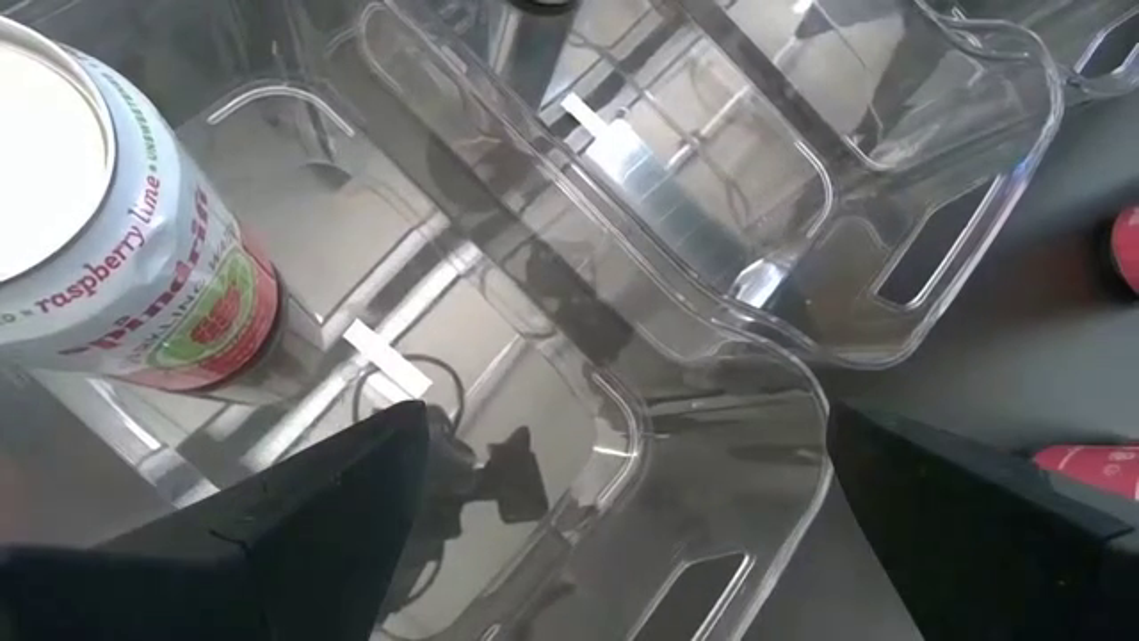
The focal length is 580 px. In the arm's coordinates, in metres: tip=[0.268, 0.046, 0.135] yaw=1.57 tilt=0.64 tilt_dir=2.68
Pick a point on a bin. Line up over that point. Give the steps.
Bin: pixel (748, 428)
Going straight down, the gripper lands at: (494, 443)
Offset right in the image ≈ 0.074 m
Offset up in the image ≈ 0.003 m
Image right, in the arm's axes = (cos(yaw), sin(yaw)) = (cos(1.57), sin(1.57)) = (0.001, 1.000)
Image up, in the arm's axes = (-sin(yaw), cos(yaw)) = (-1.000, 0.001)
Move = offset right × image right + offset up × image up = 0.074 × (0.001, 1.000) + 0.003 × (-1.000, 0.001) = (-0.003, 0.074) m
Target = tip + move = (0.268, 0.046) + (-0.003, 0.074) = (0.265, 0.120) m
Distance to move = √((-0.003)² + 0.074²) = 0.074 m
Lined up to begin with (within 0.02 m)? 0.074 ≥ 0.02, so no
